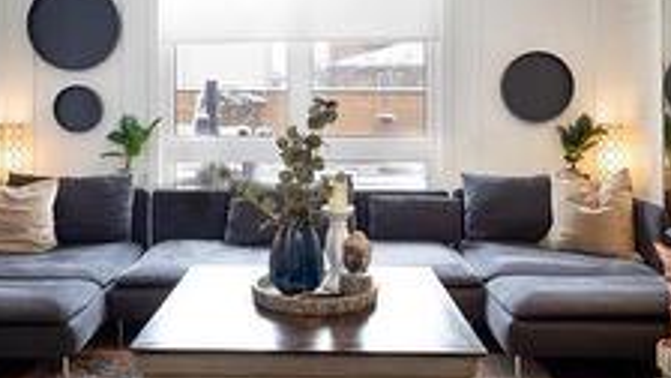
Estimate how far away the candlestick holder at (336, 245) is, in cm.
305.5
